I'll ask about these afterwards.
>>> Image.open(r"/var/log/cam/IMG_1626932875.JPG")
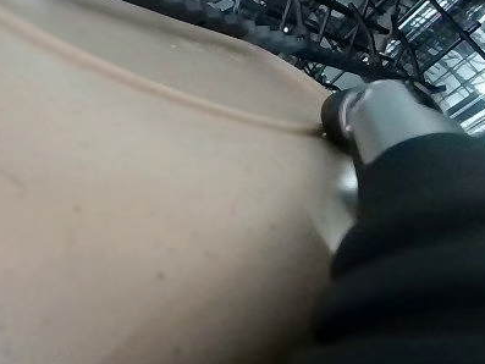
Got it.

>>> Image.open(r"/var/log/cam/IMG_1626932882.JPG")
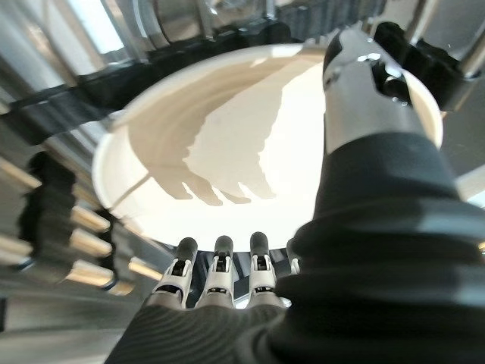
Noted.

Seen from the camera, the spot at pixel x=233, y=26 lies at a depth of 0.111 meters.
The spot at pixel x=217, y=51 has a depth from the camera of 0.117 meters.
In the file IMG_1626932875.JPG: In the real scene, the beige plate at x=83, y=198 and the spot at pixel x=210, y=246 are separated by 0.022 meters, point to point.
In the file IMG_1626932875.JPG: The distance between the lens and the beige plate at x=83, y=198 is 0.059 meters.
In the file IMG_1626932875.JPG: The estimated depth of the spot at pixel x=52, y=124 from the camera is 0.061 meters.
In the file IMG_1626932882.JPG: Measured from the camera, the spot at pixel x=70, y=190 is 0.124 meters away.
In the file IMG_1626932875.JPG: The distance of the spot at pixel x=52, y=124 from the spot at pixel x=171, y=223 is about 0.026 meters.
